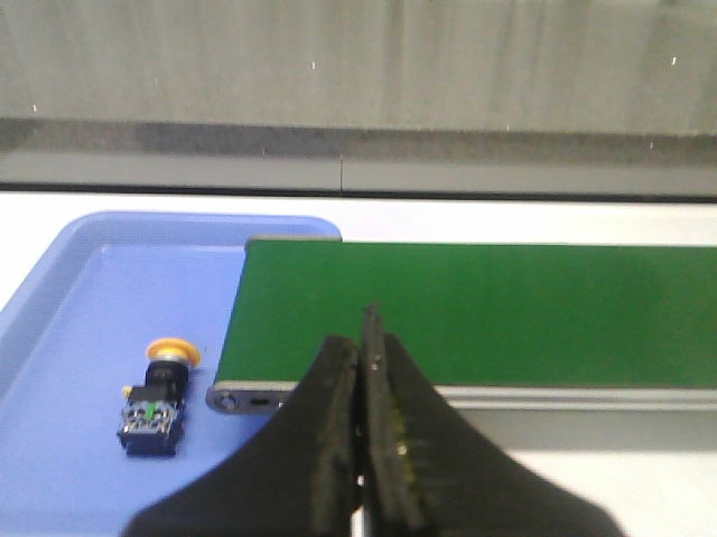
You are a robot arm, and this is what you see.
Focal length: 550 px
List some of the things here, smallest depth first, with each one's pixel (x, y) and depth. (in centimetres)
- green board: [547, 316], 39.3 cm
- blue tray: [77, 330], 45.4 cm

